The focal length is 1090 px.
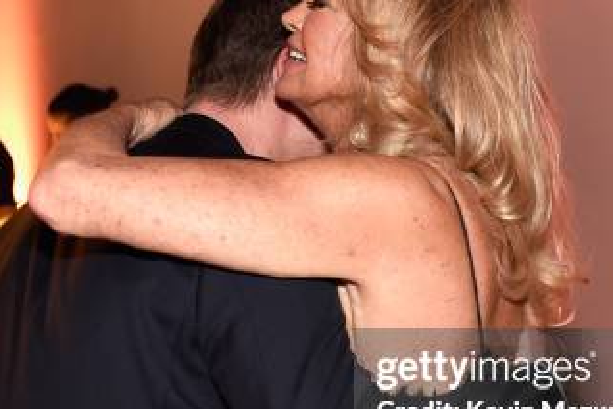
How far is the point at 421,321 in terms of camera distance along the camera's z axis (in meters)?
1.11

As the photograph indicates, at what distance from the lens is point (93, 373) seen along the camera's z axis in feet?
3.84

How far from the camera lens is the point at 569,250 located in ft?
5.08

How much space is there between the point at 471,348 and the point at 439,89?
30 centimetres

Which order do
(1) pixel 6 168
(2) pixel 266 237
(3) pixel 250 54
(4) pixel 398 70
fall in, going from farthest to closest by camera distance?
(1) pixel 6 168 → (3) pixel 250 54 → (4) pixel 398 70 → (2) pixel 266 237

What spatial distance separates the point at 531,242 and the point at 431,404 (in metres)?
0.26

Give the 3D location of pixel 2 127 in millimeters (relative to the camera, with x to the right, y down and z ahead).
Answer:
(-2143, -544, 7608)

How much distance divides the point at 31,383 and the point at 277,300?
1.10ft

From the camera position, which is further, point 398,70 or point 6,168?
point 6,168

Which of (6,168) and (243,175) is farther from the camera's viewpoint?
(6,168)

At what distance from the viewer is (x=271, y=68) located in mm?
1505

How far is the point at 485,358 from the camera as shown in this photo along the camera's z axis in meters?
1.23

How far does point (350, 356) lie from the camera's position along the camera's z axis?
1.12 metres

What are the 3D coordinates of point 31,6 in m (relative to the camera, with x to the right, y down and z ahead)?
(-1.84, -1.32, 7.26)

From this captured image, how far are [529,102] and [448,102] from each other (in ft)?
0.37

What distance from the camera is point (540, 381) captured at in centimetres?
133

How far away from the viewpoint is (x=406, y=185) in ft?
3.60

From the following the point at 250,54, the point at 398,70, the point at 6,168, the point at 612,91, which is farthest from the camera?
the point at 6,168

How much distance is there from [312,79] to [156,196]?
0.34 metres

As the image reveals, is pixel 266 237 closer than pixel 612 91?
Yes

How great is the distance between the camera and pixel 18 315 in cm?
131

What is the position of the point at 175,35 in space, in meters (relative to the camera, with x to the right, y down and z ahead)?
(-0.73, -0.94, 6.09)

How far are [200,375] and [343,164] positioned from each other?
272 mm
